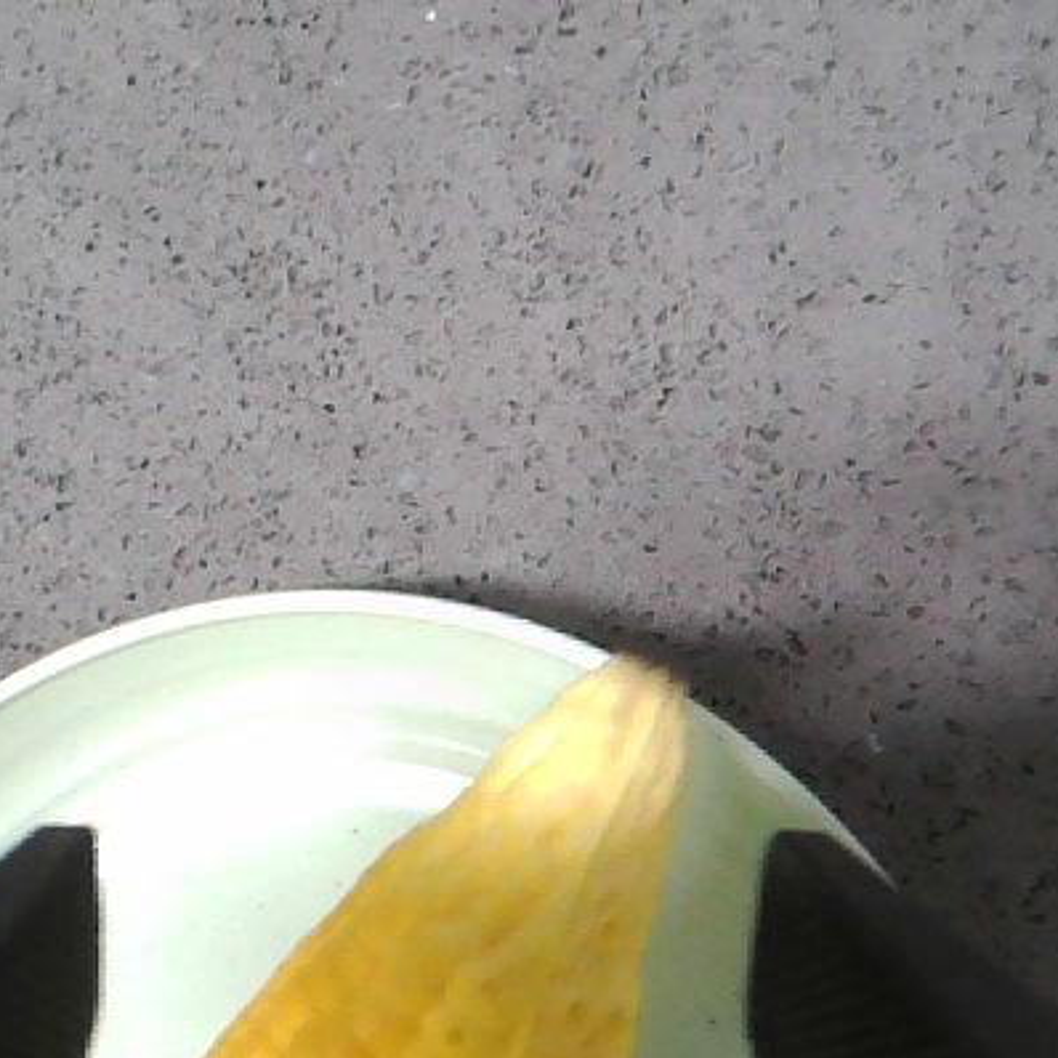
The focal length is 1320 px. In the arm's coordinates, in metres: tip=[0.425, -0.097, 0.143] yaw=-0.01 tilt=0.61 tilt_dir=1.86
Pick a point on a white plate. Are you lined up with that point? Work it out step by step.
White plate: pixel (245, 742)
Going straight down, the gripper lands at: (476, 922)
Error right in the image ≈ -0.041 m
Error up in the image ≈ 0.024 m
Image right, in the arm's axes = (cos(yaw), sin(yaw)) = (cos(-0.01), sin(-0.01)) = (1.000, -0.010)
Image up, in the arm's axes = (-sin(yaw), cos(yaw)) = (0.010, 1.000)
Move = error right × image right + error up × image up = -0.041 × (1.000, -0.010) + 0.024 × (0.010, 1.000) = (-0.041, 0.024) m
Goal = tip + move = (0.425, -0.097) + (-0.041, 0.024) = (0.384, -0.073) m
Length of the move = √((-0.041)² + 0.024²) = 0.048 m
Lined up (within 0.02 m)? 0.048 ≥ 0.02, so no
